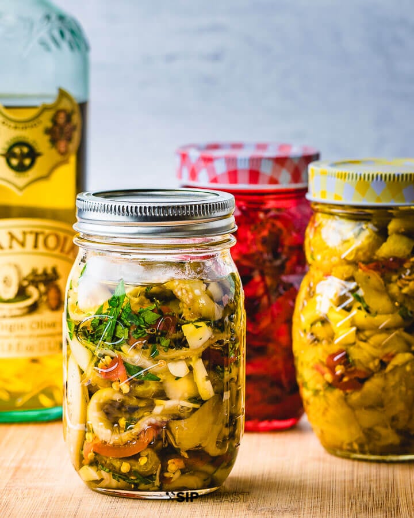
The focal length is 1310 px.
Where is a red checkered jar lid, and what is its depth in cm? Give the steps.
Location: (245, 165)
Opposite edges: (178, 165), (318, 157)
Size in pixels = √((318 - 178)² + (165 - 157)²) = 140 px
True size ≈ 7.4 cm
Distance = focal length × true size / size in pixels = 1310 × 7.4 / 140 = 69.2 cm
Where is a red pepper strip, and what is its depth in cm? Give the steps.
Location: (121, 449)
Opposite edges: (83, 453), (154, 438)
Size in pixels = √((154 - 83)² + (453 - 438)²) = 73 px
True size ≈ 3.2 cm
Distance = focal length × true size / size in pixels = 1310 × 3.2 / 73 = 57.4 cm
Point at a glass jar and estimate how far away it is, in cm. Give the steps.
Location: (153, 343)
Opposite edges: (153, 495), (156, 191)
Size in pixels = √((156 - 153)² + (495 - 191)²) = 304 px
True size ≈ 13.5 cm
Distance = focal length × true size / size in pixels = 1310 × 13.5 / 304 = 58.2 cm
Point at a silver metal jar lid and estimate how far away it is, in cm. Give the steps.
Location: (155, 213)
Opposite edges: (77, 214), (232, 213)
Size in pixels = √((232 - 77)² + (214 - 213)²) = 155 px
True size ≈ 6.8 cm
Distance = focal length × true size / size in pixels = 1310 × 6.8 / 155 = 57.5 cm
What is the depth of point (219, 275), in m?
0.596
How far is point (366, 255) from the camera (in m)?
0.635
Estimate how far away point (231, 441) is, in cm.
60.0
